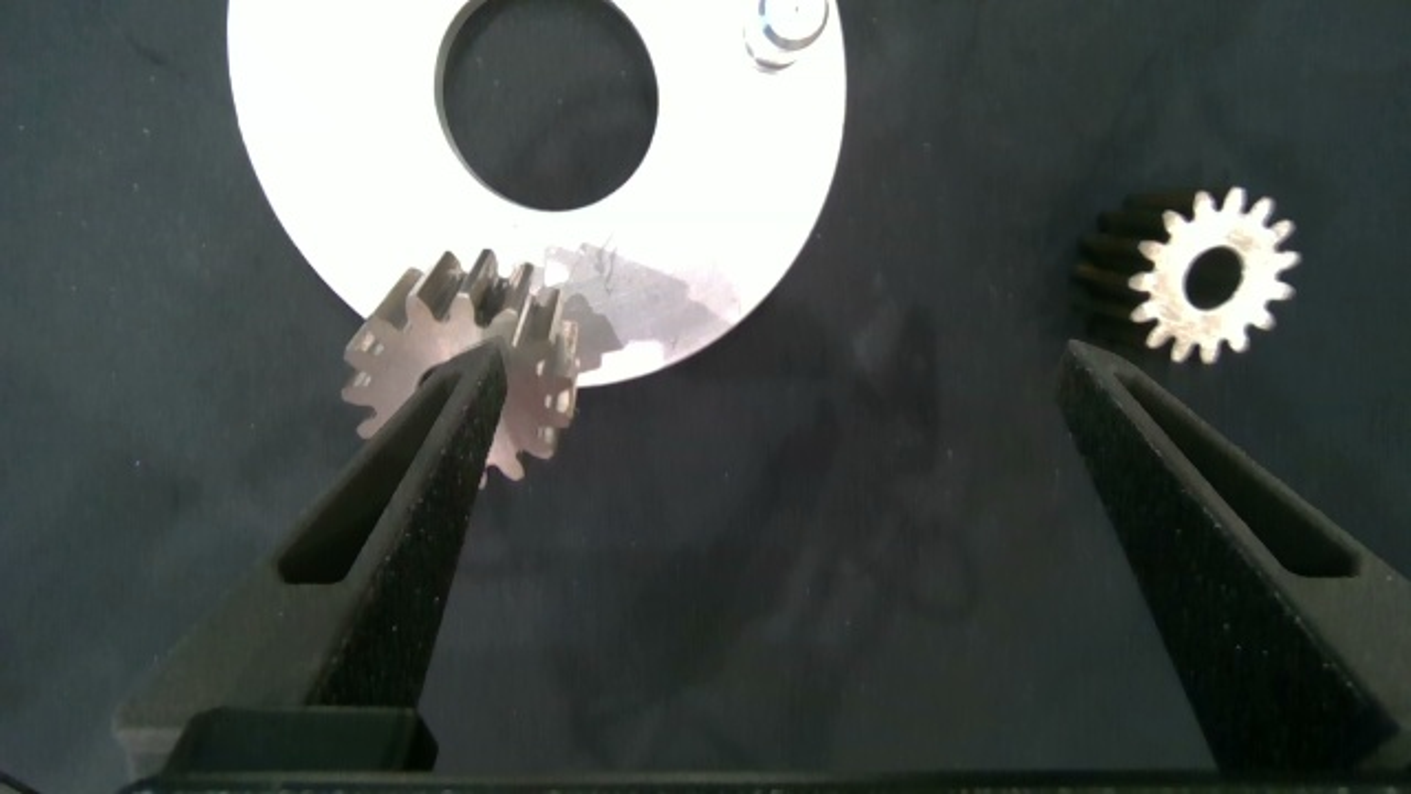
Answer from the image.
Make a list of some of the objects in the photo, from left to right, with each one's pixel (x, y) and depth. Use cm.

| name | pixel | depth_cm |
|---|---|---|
| white ring plate | [338, 102] | 16.0 |
| metal gear | [439, 314] | 12.6 |
| metal gear | [1204, 272] | 17.5 |

